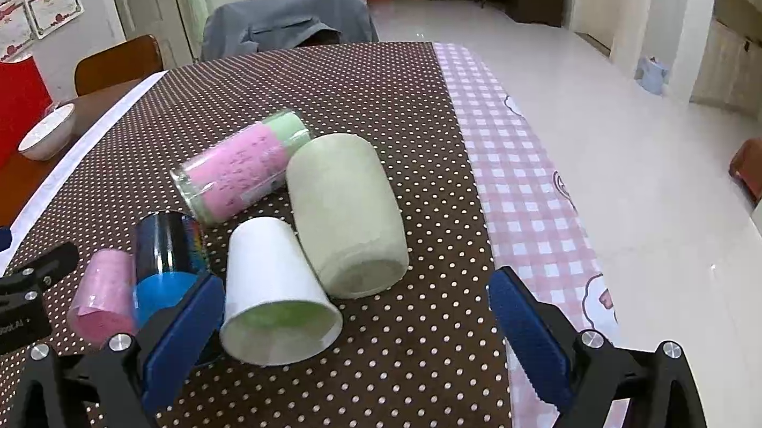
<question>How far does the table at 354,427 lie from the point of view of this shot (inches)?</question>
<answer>6 inches</answer>
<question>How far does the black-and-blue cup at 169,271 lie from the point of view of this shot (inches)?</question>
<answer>7 inches</answer>
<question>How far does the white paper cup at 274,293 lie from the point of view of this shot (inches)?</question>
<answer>7 inches</answer>
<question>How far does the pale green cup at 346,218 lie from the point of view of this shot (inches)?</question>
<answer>8 inches</answer>
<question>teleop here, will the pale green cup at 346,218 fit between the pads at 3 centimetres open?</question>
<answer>no</answer>
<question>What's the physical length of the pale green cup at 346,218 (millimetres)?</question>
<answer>122 millimetres</answer>
